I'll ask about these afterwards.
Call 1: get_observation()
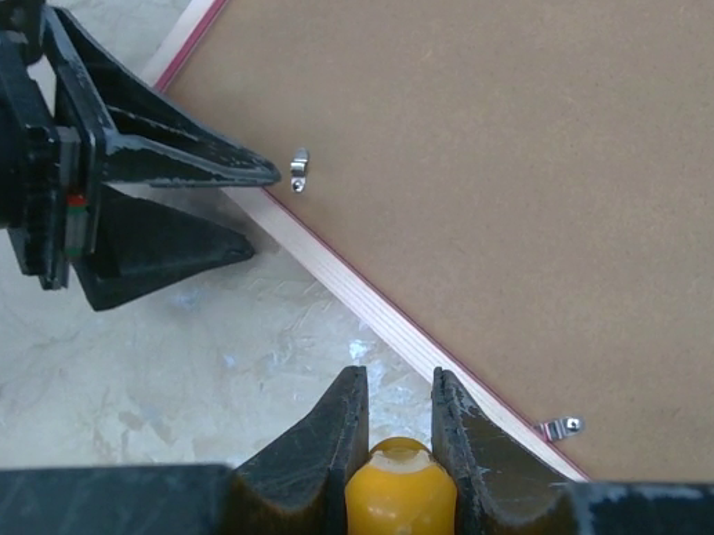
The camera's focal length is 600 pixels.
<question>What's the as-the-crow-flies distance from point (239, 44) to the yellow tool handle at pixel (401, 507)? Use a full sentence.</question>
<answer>Going straight from point (239, 44) to the yellow tool handle at pixel (401, 507) covers 31.8 cm.</answer>
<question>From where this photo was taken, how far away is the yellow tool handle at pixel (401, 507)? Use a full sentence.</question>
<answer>The picture puts the yellow tool handle at pixel (401, 507) at a depth of 8.2 cm.</answer>
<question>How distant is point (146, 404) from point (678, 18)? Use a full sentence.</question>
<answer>In the real scene, point (678, 18) and point (146, 404) are separated by 33.5 cm, point to point.</answer>
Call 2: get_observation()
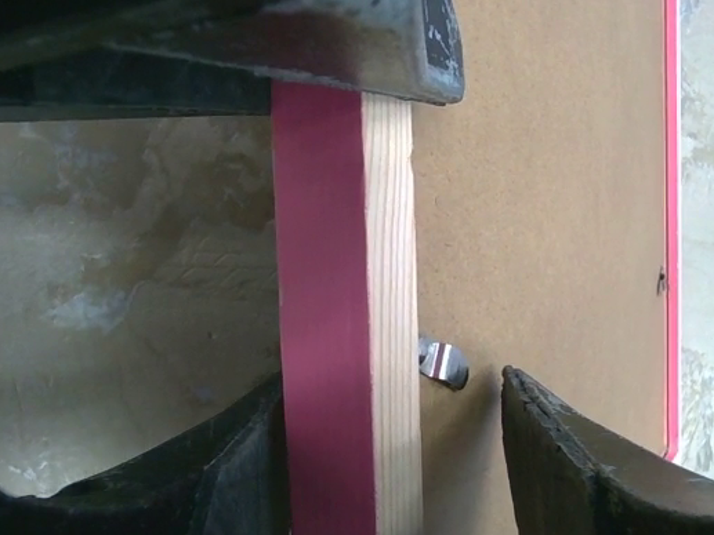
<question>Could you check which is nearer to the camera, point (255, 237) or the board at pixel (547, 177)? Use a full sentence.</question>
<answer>In this photo, of point (255, 237) and the board at pixel (547, 177), the one closer to the camera is the board at pixel (547, 177).</answer>
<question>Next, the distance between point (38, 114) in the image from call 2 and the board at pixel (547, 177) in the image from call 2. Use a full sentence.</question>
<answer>The vector from point (38, 114) in the image from call 2 to the board at pixel (547, 177) in the image from call 2 has a length of 14.5 cm.</answer>
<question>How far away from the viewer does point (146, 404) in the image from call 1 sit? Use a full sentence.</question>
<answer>Measured from the camera, point (146, 404) in the image from call 1 is 35.0 cm away.</answer>
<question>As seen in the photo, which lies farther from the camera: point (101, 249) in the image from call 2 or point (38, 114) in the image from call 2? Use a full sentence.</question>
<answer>Of the pair point (101, 249) in the image from call 2 and point (38, 114) in the image from call 2, the one farther out is point (101, 249) in the image from call 2.</answer>
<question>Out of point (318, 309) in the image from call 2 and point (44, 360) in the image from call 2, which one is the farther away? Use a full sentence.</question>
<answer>Of the pair point (318, 309) in the image from call 2 and point (44, 360) in the image from call 2, the one farther out is point (44, 360) in the image from call 2.</answer>
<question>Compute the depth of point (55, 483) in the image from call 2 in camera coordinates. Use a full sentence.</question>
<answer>From where the picture was taken, point (55, 483) in the image from call 2 is about 19.9 cm away.</answer>
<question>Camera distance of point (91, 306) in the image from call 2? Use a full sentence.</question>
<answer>Point (91, 306) in the image from call 2 sits 20.4 cm from the camera.</answer>
